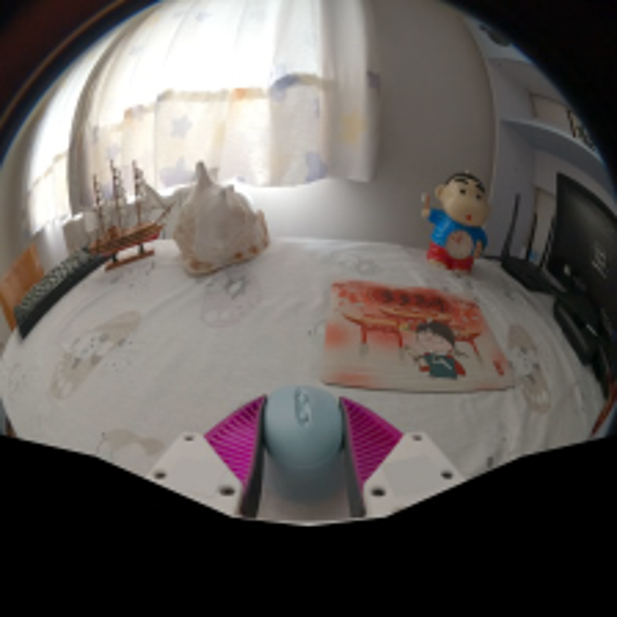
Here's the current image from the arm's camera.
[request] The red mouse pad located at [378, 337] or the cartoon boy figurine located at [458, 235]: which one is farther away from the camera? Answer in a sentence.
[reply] Of the red mouse pad located at [378, 337] and the cartoon boy figurine located at [458, 235], the more distant from the viewpoint is the cartoon boy figurine.
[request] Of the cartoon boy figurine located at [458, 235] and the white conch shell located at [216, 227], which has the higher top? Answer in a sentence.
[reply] Of the cartoon boy figurine located at [458, 235] and the white conch shell located at [216, 227], the cartoon boy figurine is taller.
